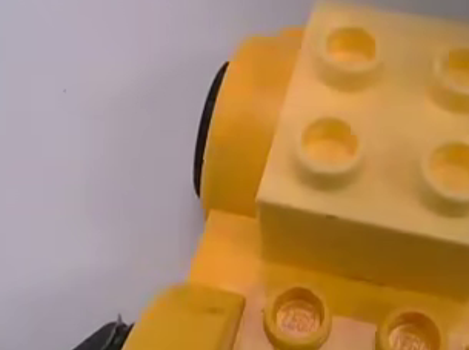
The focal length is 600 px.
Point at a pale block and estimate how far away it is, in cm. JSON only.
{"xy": [386, 135], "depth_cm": 7.6}
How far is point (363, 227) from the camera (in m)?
0.072
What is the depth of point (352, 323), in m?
0.081
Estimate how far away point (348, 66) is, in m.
0.077
